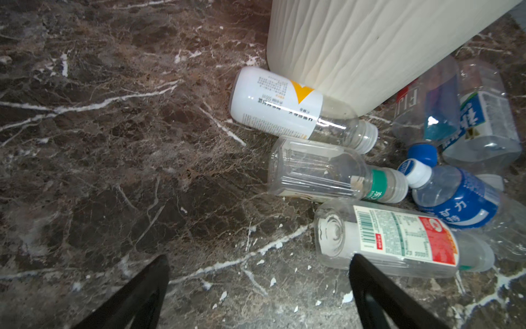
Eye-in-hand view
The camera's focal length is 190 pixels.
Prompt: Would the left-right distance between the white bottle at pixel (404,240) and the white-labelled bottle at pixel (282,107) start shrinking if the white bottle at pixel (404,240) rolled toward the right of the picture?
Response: no

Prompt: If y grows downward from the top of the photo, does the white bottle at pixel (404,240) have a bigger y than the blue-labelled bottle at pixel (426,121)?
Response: yes

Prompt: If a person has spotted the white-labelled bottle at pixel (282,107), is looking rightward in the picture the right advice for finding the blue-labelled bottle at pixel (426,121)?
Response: yes

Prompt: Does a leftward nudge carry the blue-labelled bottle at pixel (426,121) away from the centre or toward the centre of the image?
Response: toward the centre

